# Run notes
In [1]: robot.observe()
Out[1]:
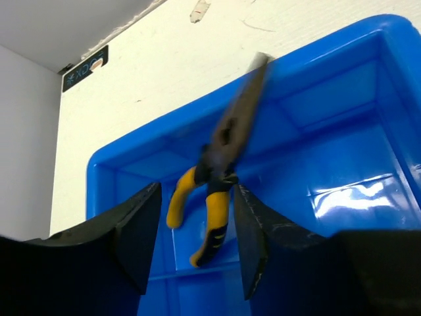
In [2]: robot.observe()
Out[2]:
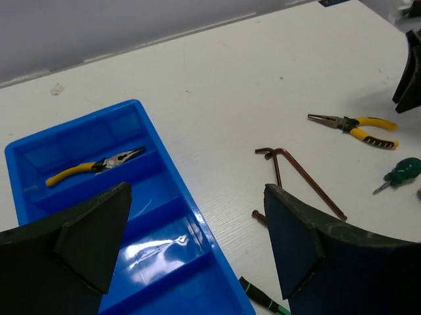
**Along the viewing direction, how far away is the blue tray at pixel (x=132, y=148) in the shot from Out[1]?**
17.3 cm from the camera.

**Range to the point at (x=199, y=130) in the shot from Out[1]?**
It's about 16.2 cm away.

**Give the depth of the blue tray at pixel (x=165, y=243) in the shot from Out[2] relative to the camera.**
That's 37.6 cm.

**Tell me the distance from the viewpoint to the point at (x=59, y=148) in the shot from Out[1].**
Maybe 37.8 cm.

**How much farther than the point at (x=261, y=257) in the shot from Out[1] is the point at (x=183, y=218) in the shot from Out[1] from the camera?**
Roughly 15.1 cm farther from the camera.

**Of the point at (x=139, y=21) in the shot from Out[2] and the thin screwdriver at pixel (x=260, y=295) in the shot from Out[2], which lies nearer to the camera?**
The thin screwdriver at pixel (x=260, y=295) in the shot from Out[2] is in front.

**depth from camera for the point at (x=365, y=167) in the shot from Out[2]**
Roughly 45.3 cm.

